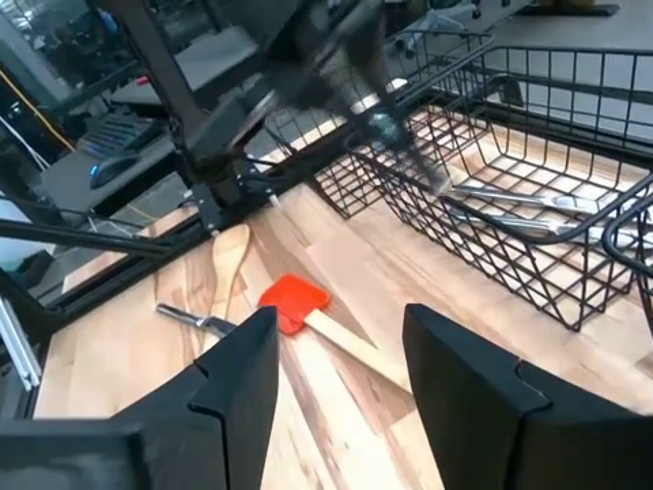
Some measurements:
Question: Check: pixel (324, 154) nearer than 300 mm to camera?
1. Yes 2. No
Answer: 2. No

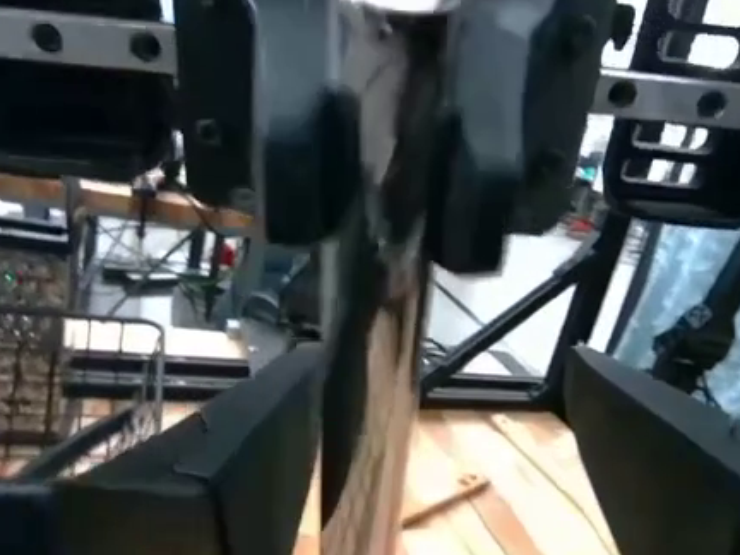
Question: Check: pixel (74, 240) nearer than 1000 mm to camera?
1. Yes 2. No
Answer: 1. Yes

